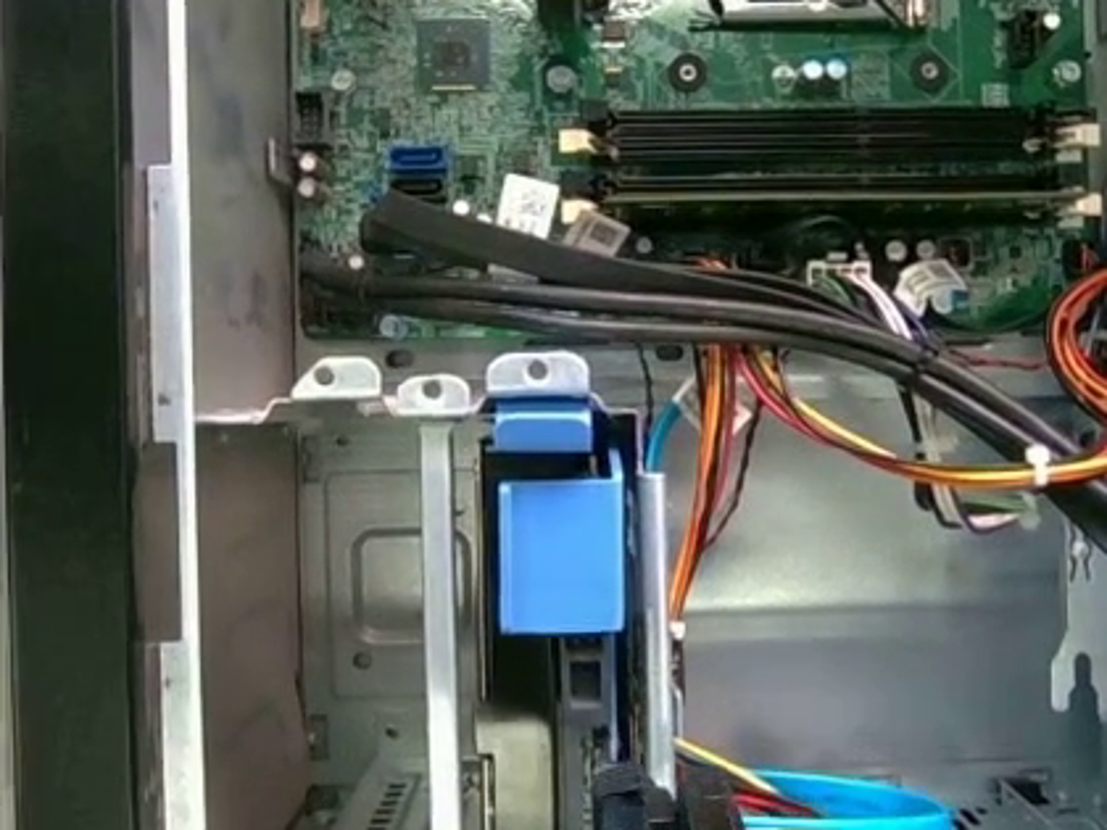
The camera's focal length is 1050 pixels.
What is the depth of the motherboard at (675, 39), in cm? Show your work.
Real size ≈ 24.6 cm
Edge pixels: (293, 39), (1084, 39)
Size in pixels = 1084 − 293 = 791 px
Depth = focal length × real size / size in pixels = 1050 × 24.6 / 791 = 32.7 cm
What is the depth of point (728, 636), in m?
0.336
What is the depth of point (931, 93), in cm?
32.3
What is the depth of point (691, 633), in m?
0.336
